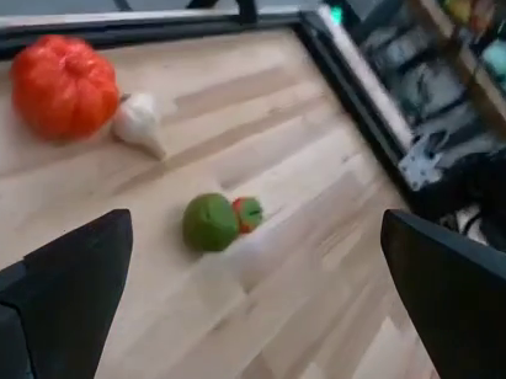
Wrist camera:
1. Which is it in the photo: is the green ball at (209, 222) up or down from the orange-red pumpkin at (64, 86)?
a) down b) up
a)
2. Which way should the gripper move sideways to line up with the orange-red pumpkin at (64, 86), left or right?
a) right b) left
b)
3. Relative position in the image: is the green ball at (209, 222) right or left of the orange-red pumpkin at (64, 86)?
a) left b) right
b)
